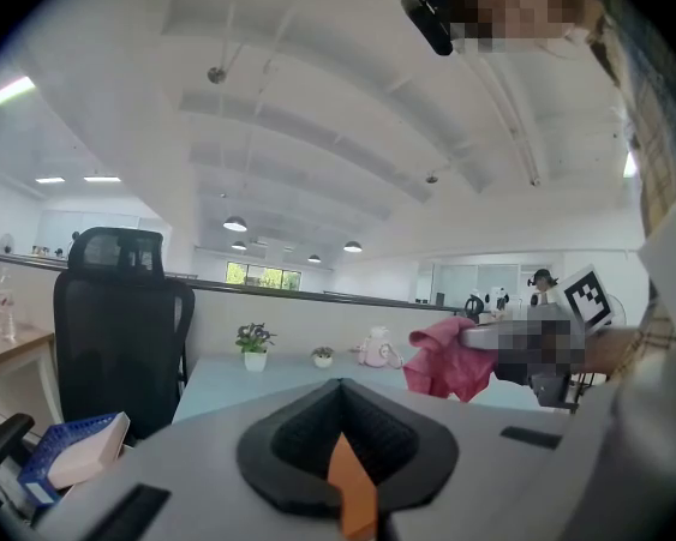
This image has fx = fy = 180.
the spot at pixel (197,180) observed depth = 11.5 feet
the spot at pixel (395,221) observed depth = 15.2 feet
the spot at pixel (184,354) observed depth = 1.6 feet
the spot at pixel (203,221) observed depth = 15.7 feet
